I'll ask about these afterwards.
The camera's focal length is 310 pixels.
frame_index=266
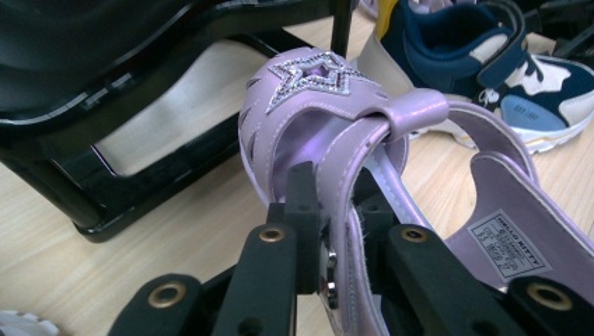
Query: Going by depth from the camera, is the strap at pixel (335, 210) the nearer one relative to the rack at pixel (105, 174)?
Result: yes
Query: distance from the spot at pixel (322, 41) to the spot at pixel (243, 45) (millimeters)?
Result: about 94 millimeters
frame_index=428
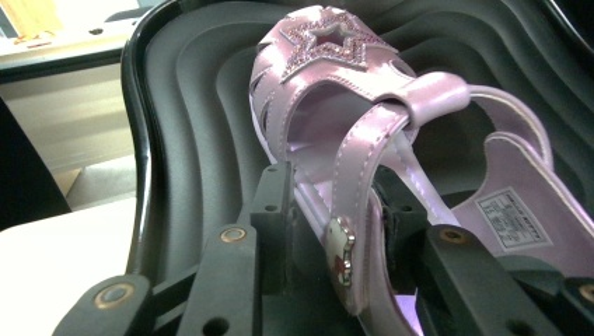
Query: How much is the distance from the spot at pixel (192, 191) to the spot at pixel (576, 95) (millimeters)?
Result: about 216 millimeters
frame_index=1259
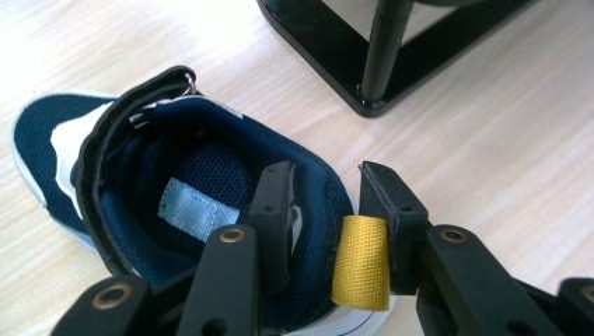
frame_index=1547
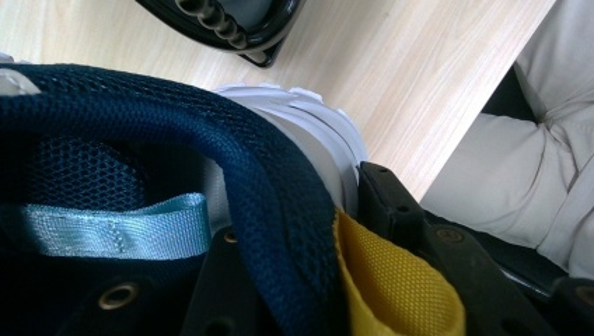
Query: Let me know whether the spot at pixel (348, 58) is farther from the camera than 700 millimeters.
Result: no
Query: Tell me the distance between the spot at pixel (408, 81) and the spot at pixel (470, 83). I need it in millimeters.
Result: about 70 millimeters
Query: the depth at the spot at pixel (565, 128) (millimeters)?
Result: about 440 millimeters
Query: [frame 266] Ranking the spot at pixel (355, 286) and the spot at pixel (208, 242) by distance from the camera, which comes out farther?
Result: the spot at pixel (208, 242)
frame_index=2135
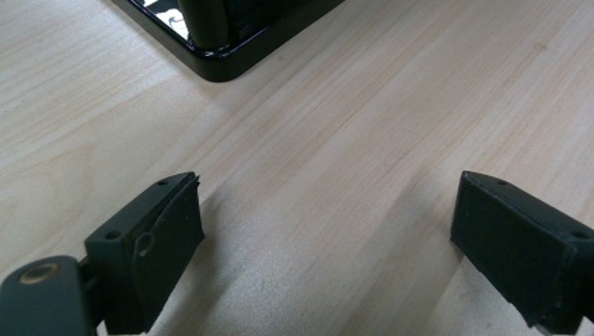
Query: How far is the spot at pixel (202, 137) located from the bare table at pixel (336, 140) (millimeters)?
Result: about 52 millimeters
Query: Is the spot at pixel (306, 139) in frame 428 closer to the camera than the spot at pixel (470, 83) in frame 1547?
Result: yes
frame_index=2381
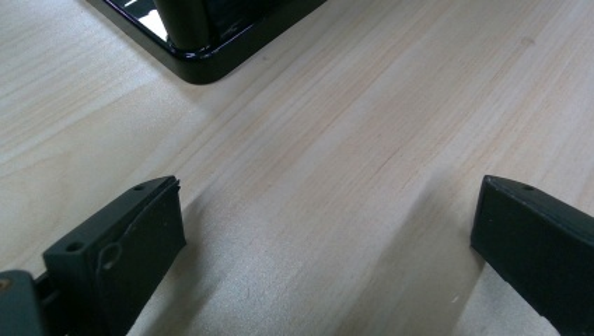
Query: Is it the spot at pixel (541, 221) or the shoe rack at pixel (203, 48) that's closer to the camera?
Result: the spot at pixel (541, 221)
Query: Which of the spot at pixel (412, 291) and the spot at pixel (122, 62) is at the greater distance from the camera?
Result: the spot at pixel (122, 62)
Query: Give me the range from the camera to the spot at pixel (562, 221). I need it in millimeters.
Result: about 63 millimeters
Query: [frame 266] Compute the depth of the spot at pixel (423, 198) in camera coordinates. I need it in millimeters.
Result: about 233 millimeters
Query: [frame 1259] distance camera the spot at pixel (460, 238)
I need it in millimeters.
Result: about 69 millimeters
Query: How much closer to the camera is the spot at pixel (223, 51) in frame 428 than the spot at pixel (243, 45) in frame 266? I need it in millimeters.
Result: 153 millimeters
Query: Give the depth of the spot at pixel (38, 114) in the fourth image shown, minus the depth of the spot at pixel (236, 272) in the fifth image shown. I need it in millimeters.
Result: -27 millimeters
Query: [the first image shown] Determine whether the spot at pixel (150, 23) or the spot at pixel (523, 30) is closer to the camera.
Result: the spot at pixel (150, 23)
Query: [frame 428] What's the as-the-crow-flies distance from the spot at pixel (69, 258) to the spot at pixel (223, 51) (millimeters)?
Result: about 292 millimeters
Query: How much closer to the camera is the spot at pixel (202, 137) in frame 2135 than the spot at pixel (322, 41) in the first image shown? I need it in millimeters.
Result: 244 millimeters
